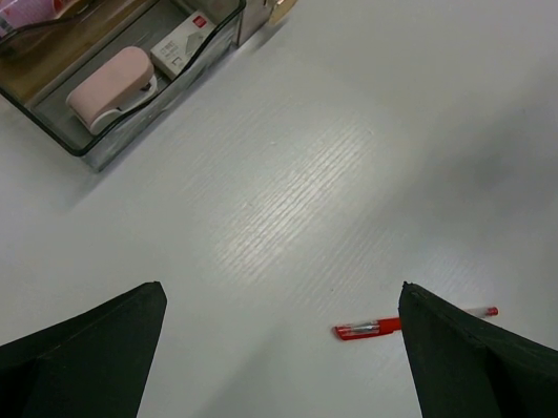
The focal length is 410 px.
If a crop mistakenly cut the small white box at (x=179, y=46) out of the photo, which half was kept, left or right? right
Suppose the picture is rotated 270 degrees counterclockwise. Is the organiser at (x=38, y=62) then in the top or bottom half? top
